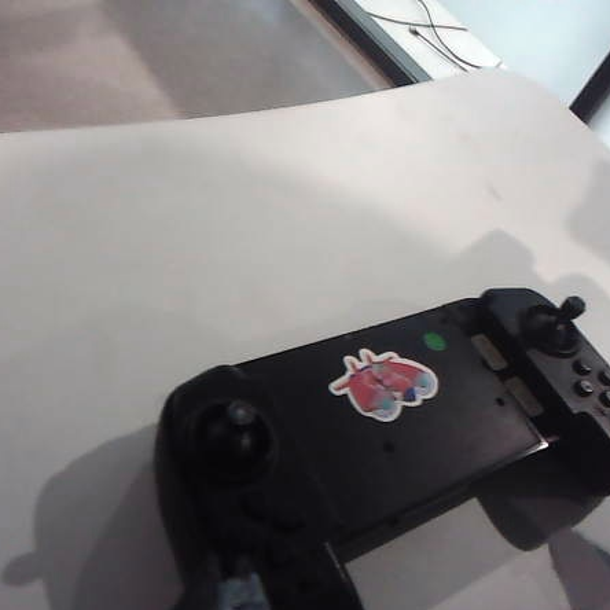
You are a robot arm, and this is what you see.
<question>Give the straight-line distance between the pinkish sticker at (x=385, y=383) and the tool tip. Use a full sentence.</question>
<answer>The gap from the gripper tips to the pinkish sticker at (x=385, y=383) is around 18 centimeters.</answer>
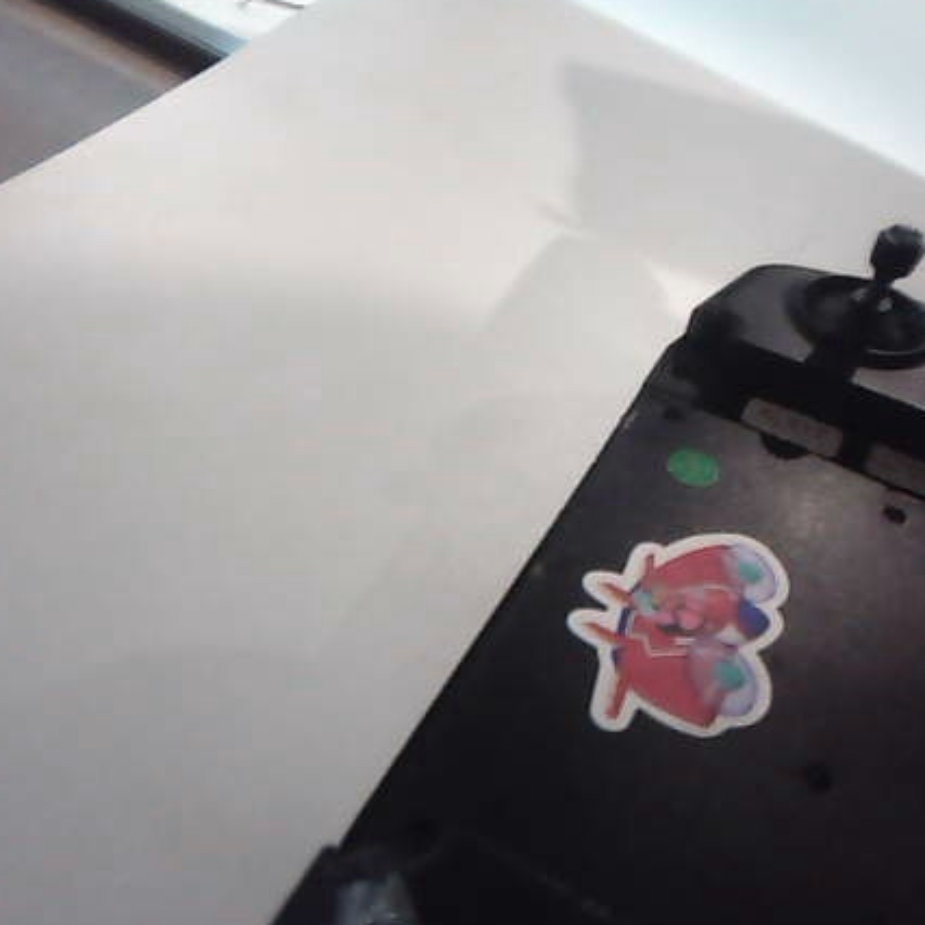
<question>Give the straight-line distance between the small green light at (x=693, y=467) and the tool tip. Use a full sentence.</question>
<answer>The gap from the gripper tips to the small green light at (x=693, y=467) is around 13 centimeters.</answer>
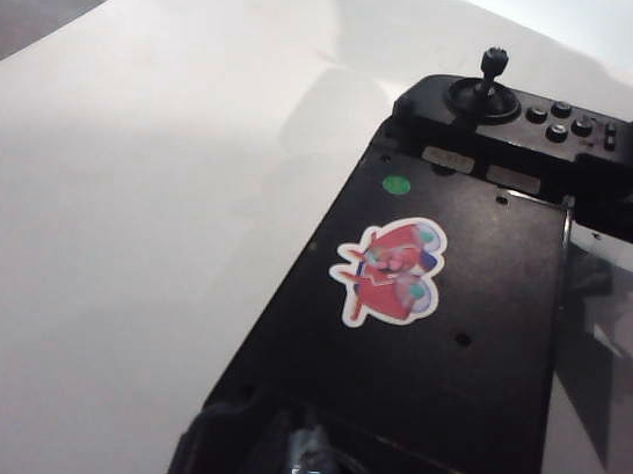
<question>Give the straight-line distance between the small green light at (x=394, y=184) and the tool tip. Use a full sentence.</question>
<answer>The gap from the gripper tips to the small green light at (x=394, y=184) is around 12 centimeters.</answer>
